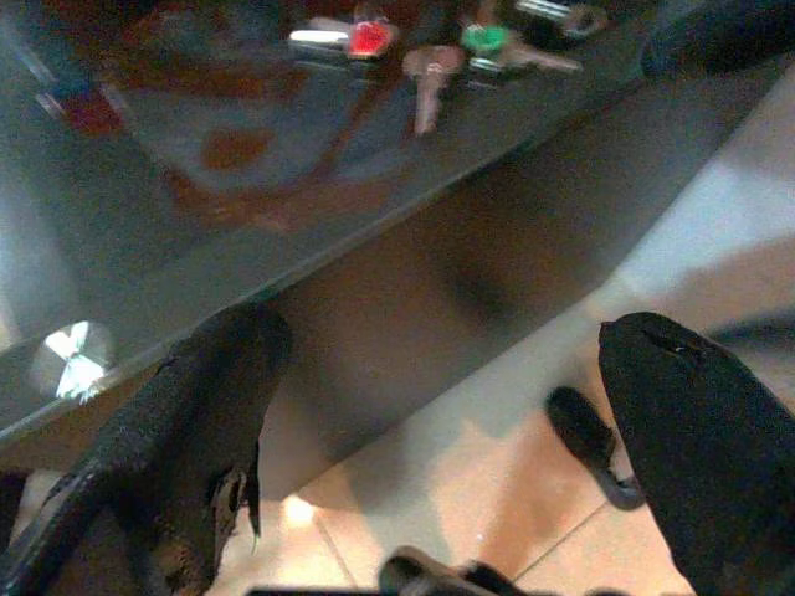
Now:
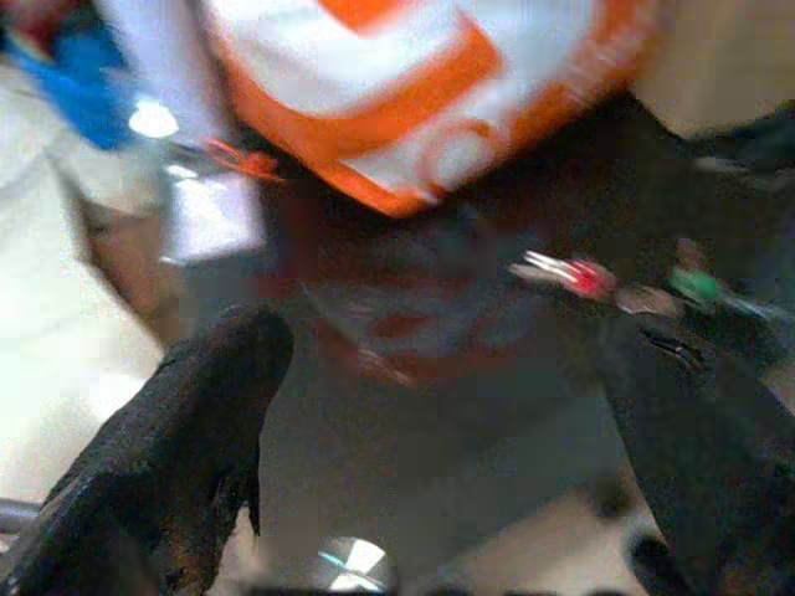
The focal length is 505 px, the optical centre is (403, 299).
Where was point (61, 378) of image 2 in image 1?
out of view
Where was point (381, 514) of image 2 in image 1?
hidden
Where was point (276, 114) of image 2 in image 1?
out of view
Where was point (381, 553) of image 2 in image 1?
hidden
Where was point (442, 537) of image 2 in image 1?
hidden
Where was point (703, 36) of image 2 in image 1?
out of view
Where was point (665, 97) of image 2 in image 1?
out of view
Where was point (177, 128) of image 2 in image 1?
out of view
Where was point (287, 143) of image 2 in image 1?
out of view
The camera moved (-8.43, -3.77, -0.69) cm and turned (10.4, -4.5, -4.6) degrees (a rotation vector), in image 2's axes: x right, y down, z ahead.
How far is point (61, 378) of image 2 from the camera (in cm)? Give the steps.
In image 1: out of view, so can't triangulate
Depth ≈ 91.7 cm
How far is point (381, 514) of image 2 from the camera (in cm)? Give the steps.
In image 1: hidden, so can't triangulate
Depth ≈ 24.0 cm
